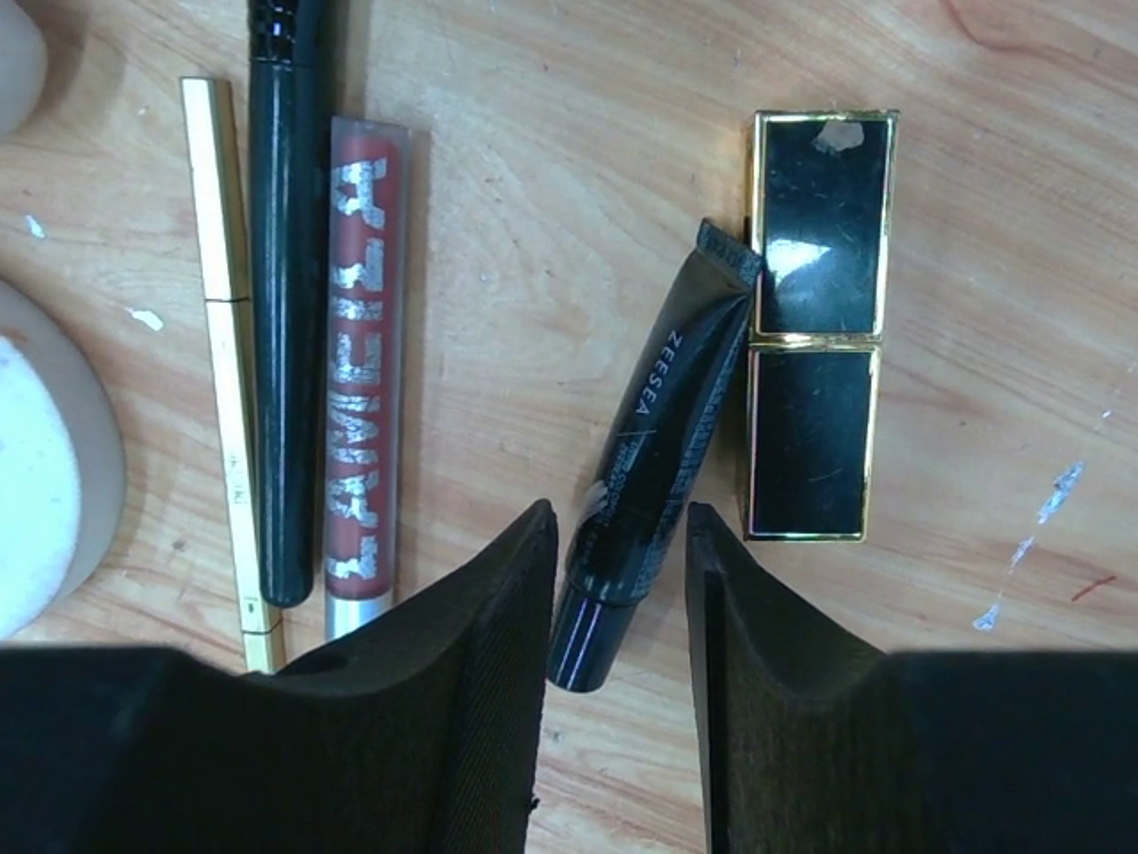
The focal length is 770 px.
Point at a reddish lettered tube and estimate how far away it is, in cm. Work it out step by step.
Pixel: (370, 146)
Edges: (327, 378), (400, 380)
Size in the image = √((400 - 327)² + (380 - 378)²) = 73 px
Real size ≈ 1.3 cm
Depth = focal length · real size / size in the image = 770 · 1.3 / 73 = 13.7 cm
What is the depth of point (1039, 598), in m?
0.167
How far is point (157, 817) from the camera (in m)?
0.032
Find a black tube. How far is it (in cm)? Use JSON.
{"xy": [685, 369], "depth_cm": 12.9}
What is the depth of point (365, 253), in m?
0.138
